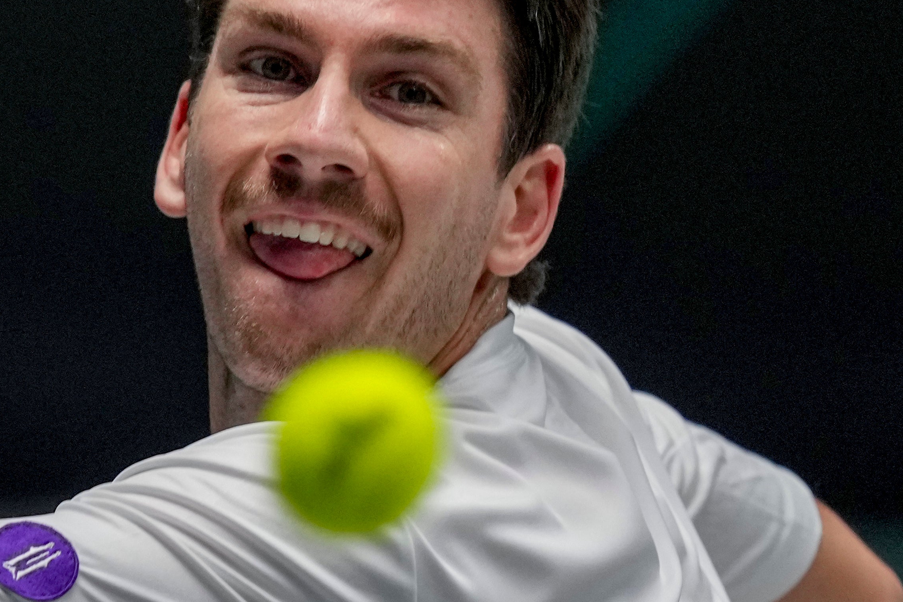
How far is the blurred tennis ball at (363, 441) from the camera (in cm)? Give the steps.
Endpoints: (357, 349), (356, 533)
Actual size ≈ 7.4 cm
Apparent size = √((357 − 356)² + (533 − 349)²) = 184 px
Focal length ≈ 14590 px
Depth = focal length × actual size / apparent size = 14590 × 7.4 / 184 = 586.8 cm
